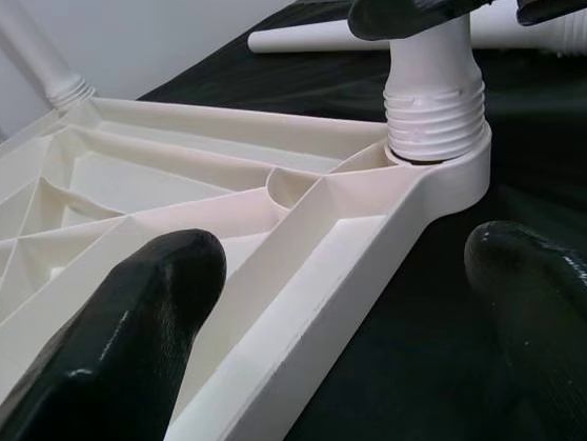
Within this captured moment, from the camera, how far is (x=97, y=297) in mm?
65

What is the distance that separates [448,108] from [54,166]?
326mm

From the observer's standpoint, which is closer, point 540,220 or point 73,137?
point 540,220

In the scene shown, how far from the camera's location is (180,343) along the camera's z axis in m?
0.08

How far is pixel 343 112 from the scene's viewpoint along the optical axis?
0.32m

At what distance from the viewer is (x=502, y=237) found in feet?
0.28

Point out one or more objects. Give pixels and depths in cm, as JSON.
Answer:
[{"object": "collar", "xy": [432, 123], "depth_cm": 17.9}]

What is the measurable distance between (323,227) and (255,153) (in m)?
0.11

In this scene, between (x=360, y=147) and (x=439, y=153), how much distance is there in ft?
0.19

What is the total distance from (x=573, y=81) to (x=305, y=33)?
10.53 inches

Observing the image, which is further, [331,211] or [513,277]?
[331,211]

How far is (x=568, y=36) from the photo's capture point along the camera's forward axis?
0.873 ft

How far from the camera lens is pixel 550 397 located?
0.238 feet

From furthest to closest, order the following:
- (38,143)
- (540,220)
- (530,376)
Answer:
(38,143) > (540,220) > (530,376)

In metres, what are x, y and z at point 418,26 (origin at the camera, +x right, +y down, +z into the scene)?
(0.043, -0.067, 0.147)

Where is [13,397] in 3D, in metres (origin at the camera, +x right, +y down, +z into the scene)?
(-0.037, 0.023, 0.058)

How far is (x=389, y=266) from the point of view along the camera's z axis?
174mm

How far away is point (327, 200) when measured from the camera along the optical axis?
19.7 cm
